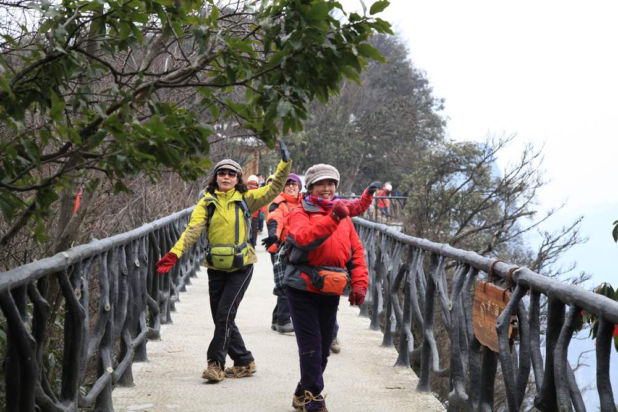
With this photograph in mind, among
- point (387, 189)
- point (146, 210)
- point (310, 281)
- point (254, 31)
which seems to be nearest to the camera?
point (254, 31)

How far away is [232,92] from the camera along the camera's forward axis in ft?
12.6

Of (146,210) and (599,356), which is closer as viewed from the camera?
(599,356)

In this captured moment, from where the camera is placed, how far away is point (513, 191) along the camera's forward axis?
2123cm

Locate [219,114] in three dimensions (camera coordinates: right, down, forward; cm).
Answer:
(-38, -39, 338)

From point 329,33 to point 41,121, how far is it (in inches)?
177

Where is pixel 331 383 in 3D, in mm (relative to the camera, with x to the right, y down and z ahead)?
(167, 1317, 5898)

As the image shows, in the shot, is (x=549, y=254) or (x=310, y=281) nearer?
(x=310, y=281)

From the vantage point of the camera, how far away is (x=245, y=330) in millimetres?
7961

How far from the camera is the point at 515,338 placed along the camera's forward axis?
145 inches

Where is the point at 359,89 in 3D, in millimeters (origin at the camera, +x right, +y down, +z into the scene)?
(2507, -5782, 39688)

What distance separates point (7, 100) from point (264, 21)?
3.24 ft

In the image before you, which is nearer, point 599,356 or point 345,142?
point 599,356

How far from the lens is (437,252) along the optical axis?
16.6 ft

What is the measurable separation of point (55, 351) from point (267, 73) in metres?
3.23

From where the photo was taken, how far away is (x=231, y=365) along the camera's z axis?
6.39 metres

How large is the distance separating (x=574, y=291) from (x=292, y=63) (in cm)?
133

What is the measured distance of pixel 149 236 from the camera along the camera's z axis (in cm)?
636

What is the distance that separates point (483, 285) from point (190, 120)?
1.82 meters

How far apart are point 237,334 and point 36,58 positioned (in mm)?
3401

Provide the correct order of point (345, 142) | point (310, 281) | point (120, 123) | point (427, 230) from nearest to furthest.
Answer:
point (120, 123) < point (310, 281) < point (427, 230) < point (345, 142)

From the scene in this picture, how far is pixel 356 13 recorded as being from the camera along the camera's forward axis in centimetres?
295

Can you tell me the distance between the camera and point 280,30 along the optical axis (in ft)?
10.1
